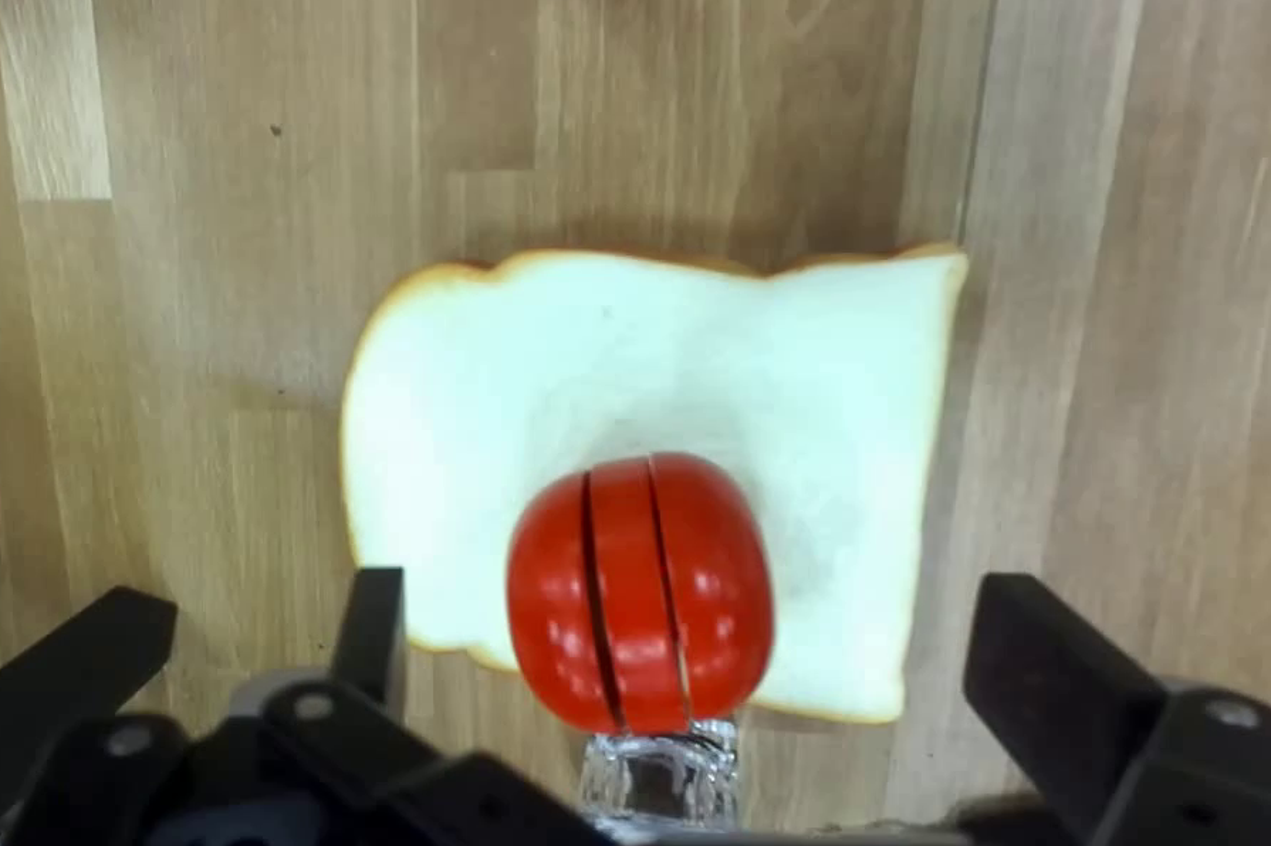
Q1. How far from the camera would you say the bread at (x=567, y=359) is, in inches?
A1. about 9 inches

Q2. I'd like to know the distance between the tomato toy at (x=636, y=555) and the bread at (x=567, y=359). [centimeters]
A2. about 6 centimeters

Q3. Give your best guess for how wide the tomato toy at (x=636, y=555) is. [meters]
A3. about 0.05 meters

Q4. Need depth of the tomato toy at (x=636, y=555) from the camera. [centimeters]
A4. about 18 centimeters

